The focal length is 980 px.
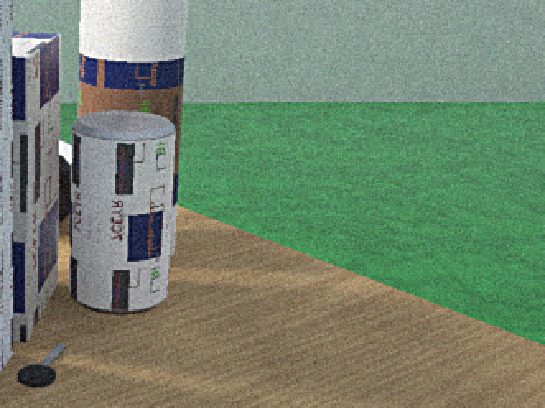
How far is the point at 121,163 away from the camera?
0.59m

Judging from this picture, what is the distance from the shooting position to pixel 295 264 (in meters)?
0.74

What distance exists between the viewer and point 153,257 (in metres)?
0.62

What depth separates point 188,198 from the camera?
2950mm

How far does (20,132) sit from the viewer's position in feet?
1.75

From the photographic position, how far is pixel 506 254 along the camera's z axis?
2.71 meters
